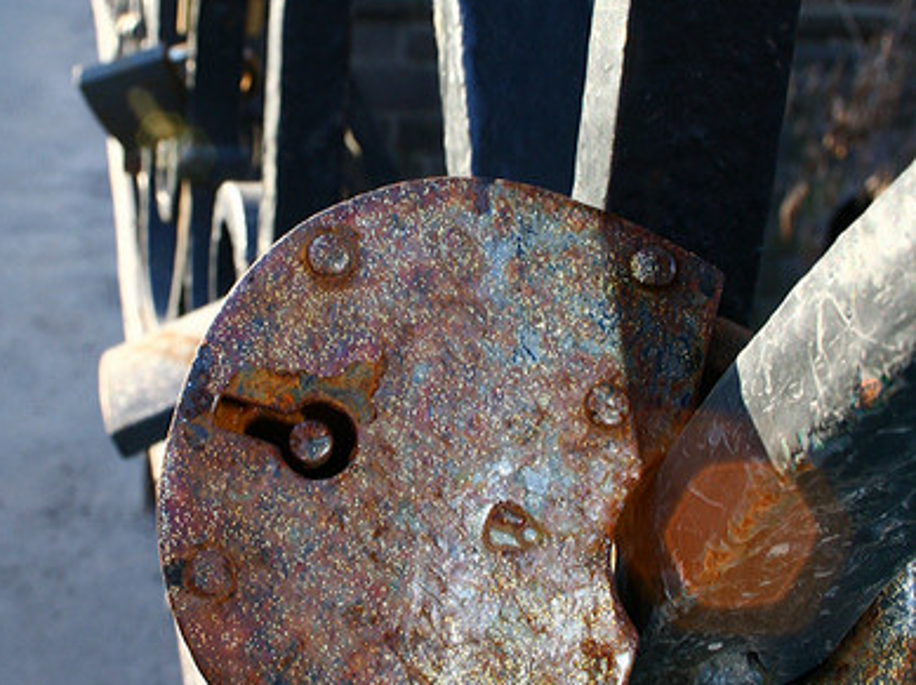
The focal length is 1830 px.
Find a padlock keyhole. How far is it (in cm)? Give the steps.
Location: (309, 439)
Edge pixels: (246, 424), (354, 448)
Span in pixels = sqrt((354 - 246)**2 + (448 - 424)**2) = 111 px
Real span ~ 1.7 cm
Depth = focal length * real span / span in pixels = 1830 * 1.7 / 111 = 28.0 cm
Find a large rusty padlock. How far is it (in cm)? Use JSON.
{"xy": [429, 490], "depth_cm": 27.1}
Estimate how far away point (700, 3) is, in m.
0.315
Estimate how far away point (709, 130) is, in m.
0.325
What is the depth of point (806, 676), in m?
0.269
